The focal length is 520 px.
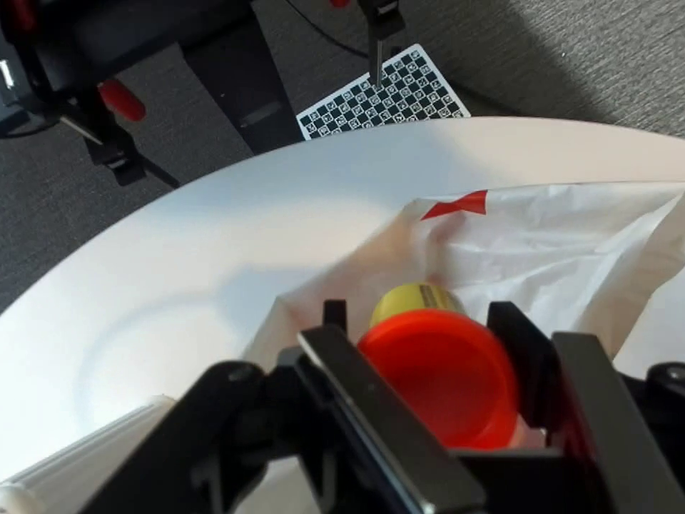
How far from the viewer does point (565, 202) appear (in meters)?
0.290

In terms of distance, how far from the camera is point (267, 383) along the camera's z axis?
0.390 feet

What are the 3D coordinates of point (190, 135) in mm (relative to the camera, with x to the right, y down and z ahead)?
(-347, -278, 1187)

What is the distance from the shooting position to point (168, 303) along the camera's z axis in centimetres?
38.0

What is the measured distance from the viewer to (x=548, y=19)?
112.9 cm

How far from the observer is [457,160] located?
14.51 inches

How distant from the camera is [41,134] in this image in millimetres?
1198

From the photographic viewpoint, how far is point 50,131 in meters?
1.197

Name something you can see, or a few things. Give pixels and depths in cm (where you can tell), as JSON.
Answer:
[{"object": "round white table", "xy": [208, 236], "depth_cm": 38.1}, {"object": "floor", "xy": [551, 64], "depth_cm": 111.7}, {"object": "yellow container", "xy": [414, 296]}, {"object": "checkered board", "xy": [389, 96], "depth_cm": 109.6}]

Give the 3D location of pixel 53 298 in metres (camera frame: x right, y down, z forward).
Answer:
(-0.218, 0.032, 0.388)

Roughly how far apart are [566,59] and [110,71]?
103.1 centimetres

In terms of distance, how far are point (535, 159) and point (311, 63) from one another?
903 mm

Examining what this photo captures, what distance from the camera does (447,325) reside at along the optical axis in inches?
5.42

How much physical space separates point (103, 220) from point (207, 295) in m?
0.919

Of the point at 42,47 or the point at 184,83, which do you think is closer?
the point at 42,47

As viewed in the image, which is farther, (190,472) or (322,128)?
(322,128)

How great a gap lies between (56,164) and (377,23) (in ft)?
3.460

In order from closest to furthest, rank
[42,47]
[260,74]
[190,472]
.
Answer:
[190,472]
[42,47]
[260,74]
